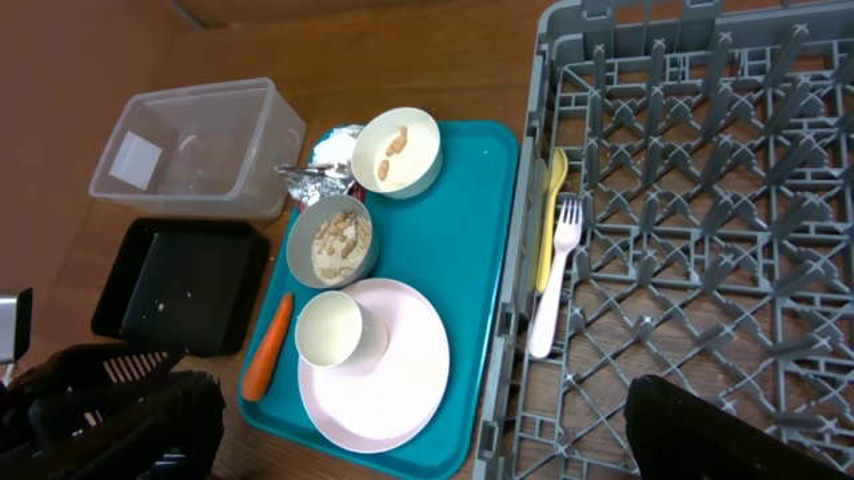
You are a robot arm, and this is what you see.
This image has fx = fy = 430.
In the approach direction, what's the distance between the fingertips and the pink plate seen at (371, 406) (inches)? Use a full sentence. Ignoring sideways offset, the pink plate seen at (371, 406) is ahead of the fingertips along the tool axis by 11.2 inches.
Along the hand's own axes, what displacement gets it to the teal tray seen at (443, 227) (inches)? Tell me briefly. Move 0.9 inches right, 5.3 inches down and 16.1 inches forward.
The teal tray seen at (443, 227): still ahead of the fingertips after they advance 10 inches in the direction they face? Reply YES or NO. YES.
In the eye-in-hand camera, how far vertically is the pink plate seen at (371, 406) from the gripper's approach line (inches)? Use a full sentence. In the gripper frame, the vertical correction needed to align with the pink plate seen at (371, 406) is 11.6 inches down.
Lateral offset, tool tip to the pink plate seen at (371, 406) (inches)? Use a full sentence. With respect to the gripper tips, the lateral displacement of the pink plate seen at (371, 406) is 2.3 inches left.
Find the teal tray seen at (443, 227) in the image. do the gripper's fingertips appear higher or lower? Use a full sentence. In the image, the gripper's fingertips appear lower than the teal tray seen at (443, 227).
